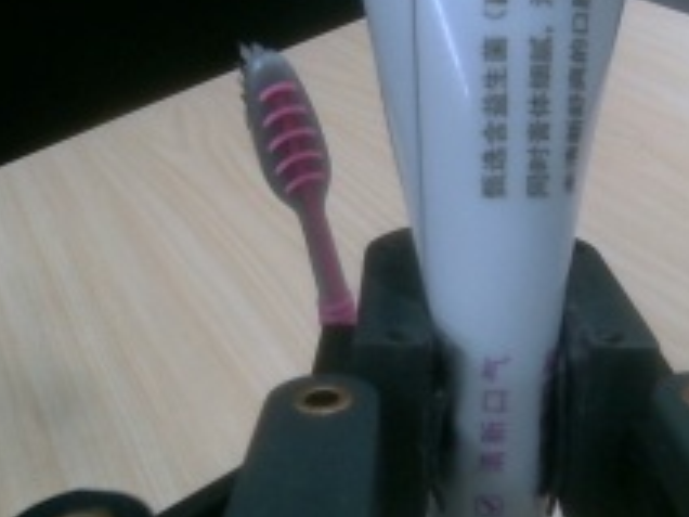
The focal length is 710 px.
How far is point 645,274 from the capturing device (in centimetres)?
31.7

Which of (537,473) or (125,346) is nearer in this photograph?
(537,473)

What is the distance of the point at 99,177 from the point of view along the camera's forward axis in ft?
1.527

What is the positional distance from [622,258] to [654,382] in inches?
10.82

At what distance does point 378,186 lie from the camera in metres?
0.404

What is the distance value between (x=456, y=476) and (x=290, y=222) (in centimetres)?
31.6

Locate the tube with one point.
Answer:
[502,173]

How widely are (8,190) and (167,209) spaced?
0.401ft

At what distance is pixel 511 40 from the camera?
63 mm

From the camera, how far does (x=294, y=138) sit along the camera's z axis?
0.425ft

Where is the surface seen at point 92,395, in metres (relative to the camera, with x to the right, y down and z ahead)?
(-0.112, 0.061, 0.330)

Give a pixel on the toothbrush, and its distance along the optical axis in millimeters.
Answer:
(290, 154), 131 millimeters

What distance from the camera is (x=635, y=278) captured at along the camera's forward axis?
31.7 centimetres

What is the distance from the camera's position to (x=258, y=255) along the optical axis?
14.94 inches

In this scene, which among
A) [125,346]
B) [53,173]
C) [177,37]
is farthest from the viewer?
[177,37]

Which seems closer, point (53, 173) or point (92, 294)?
point (92, 294)

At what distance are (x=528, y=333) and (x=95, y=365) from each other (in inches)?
11.88

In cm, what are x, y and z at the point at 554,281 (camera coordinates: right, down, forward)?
(2.3, 0.2, 7.5)

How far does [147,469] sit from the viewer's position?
295mm
